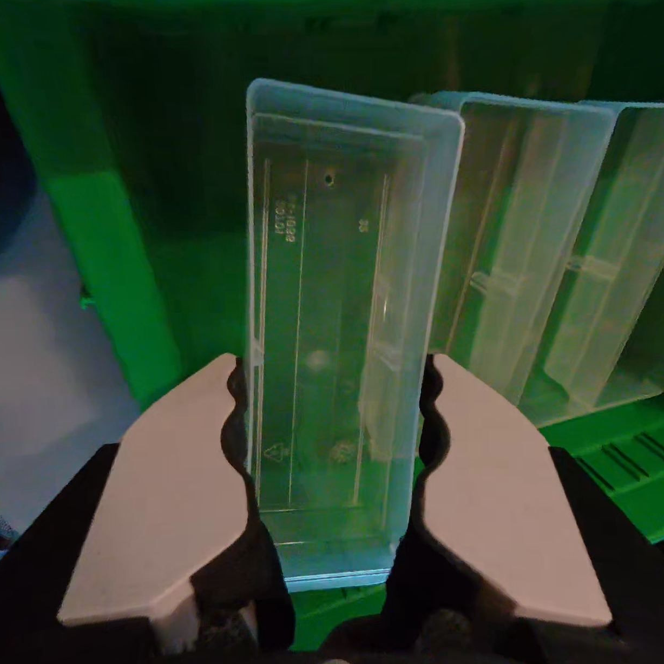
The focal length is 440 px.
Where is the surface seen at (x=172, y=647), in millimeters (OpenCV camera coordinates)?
(-24, 48, 60)

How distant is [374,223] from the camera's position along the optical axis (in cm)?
13.2

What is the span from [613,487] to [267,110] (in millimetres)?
228

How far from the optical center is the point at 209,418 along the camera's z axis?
0.10m

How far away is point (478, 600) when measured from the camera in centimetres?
6.0

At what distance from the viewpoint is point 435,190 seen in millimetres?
121

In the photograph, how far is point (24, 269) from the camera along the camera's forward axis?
145 millimetres

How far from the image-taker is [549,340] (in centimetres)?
24.6

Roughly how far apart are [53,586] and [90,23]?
0.12 metres

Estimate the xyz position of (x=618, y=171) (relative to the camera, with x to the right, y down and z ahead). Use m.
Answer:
(0.128, -0.069, 0.205)

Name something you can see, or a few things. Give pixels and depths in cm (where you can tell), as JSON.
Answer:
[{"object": "green bin", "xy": [209, 37], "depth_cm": 13.6}, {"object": "clear drawer", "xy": [344, 317]}]

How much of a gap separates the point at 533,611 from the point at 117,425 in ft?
0.57

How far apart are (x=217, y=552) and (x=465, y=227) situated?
166 millimetres

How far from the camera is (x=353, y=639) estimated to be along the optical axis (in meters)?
0.14

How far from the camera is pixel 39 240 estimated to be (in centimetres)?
14.3
